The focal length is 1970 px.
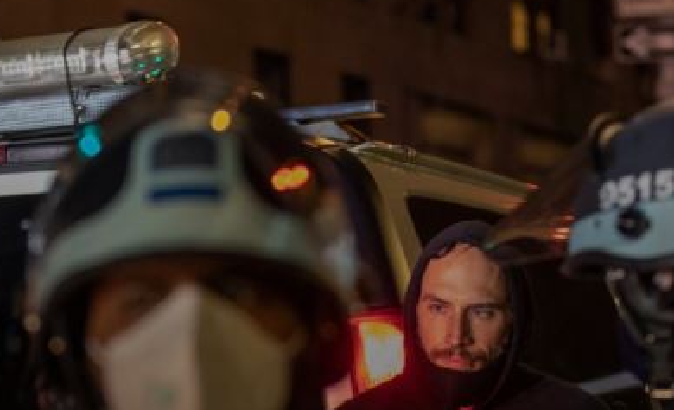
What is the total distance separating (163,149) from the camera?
2.26 metres

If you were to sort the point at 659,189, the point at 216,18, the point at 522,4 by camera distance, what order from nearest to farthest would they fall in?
the point at 659,189, the point at 216,18, the point at 522,4

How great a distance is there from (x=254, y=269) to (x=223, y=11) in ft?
74.1

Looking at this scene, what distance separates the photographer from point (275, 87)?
26138mm

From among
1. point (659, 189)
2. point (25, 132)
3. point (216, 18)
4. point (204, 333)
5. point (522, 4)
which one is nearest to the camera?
point (204, 333)

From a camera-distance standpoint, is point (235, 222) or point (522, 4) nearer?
point (235, 222)

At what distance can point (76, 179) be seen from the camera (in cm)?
233

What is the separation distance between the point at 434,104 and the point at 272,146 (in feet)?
92.6

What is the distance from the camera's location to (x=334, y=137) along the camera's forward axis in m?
5.45

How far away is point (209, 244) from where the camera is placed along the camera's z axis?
2197 mm

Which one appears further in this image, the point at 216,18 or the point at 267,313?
the point at 216,18

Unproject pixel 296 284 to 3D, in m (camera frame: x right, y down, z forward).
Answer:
(-0.05, 0.09, 2.32)

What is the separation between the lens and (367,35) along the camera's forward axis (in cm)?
2825

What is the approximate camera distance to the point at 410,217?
5533 millimetres

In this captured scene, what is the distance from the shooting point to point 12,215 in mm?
5076

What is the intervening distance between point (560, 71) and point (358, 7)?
309 inches

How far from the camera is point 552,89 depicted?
1366 inches

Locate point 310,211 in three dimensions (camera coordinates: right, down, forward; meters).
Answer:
(-0.03, 0.01, 2.41)

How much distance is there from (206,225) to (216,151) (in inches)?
4.2

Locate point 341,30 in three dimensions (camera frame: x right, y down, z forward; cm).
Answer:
(6, -242, 2751)

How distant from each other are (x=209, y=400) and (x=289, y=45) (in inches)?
950

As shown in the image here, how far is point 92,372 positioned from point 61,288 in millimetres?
144

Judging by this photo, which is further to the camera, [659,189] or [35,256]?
[659,189]
